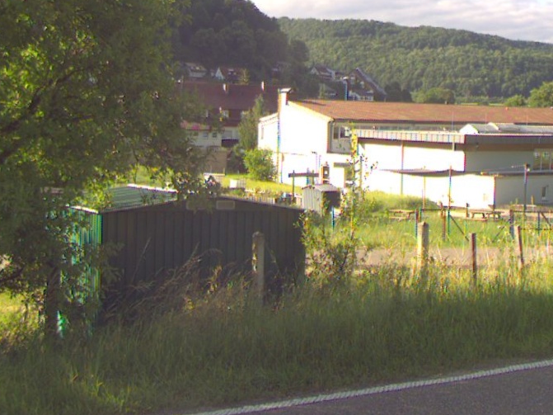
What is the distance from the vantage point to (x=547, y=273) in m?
9.25

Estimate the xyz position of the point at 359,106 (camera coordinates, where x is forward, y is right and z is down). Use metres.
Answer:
(77.83, 7.92, -9.41)

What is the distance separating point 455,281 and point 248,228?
84.5 inches

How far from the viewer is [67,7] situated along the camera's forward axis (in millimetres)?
6929

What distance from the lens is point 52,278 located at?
5.95 meters

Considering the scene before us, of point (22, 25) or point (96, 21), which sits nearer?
point (96, 21)

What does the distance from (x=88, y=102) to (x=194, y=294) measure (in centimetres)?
253

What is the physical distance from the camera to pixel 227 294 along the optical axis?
7.45m

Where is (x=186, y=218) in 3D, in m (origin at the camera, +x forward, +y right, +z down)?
(8.89, -0.99, 0.11)

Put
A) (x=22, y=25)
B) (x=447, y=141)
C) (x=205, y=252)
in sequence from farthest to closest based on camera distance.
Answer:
(x=447, y=141), (x=205, y=252), (x=22, y=25)

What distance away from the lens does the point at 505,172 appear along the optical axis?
187 feet

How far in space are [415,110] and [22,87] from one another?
7373 centimetres

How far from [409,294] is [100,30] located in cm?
340

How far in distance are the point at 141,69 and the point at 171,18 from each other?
2.08 feet

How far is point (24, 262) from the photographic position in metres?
6.78

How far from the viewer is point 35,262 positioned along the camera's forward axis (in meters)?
6.87

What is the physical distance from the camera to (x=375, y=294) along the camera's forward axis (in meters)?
7.00

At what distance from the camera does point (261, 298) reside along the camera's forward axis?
339 inches

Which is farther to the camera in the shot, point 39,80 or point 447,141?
point 447,141

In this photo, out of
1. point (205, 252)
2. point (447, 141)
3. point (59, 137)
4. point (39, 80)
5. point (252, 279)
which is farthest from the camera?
point (447, 141)

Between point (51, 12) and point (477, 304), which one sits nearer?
point (51, 12)

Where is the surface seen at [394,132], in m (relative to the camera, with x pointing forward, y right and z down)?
(64.76, 9.34, -5.76)

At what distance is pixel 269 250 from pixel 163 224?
137cm
